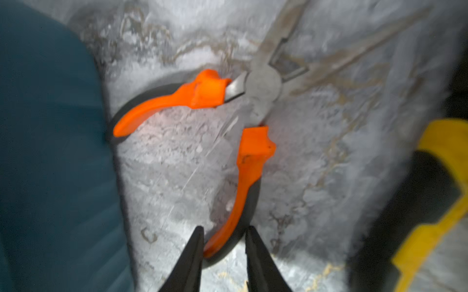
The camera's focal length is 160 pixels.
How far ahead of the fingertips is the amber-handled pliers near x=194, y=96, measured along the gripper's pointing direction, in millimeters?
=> 24 millimeters.
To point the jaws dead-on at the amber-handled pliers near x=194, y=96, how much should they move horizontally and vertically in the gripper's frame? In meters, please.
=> Left by 0.02 meters and up by 0.07 meters.
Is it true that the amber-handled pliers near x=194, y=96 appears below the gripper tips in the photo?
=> No.
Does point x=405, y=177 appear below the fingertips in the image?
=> No.
